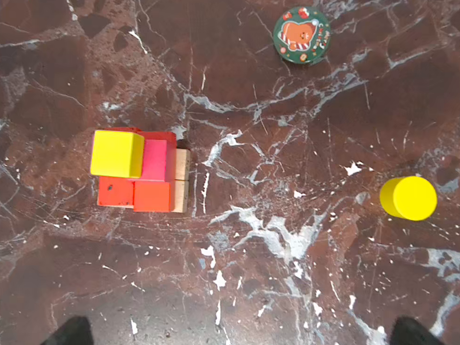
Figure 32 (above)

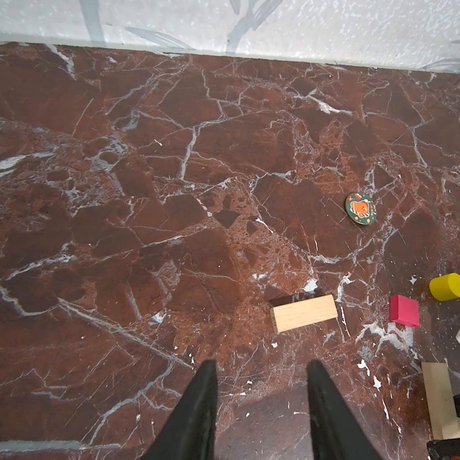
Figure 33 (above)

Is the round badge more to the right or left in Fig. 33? Right
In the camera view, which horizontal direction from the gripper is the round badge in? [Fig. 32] Right
